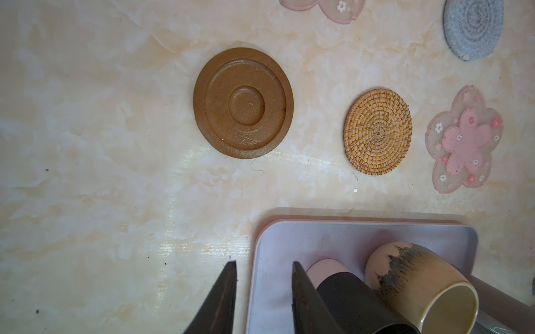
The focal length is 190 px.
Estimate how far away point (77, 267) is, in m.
0.20
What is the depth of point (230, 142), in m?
0.21
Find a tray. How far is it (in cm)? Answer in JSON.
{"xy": [303, 240], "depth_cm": 24.9}
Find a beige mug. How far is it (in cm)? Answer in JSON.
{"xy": [418, 284], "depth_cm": 20.1}
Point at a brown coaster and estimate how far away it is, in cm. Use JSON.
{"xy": [242, 93], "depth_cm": 20.6}
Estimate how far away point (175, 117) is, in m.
0.20
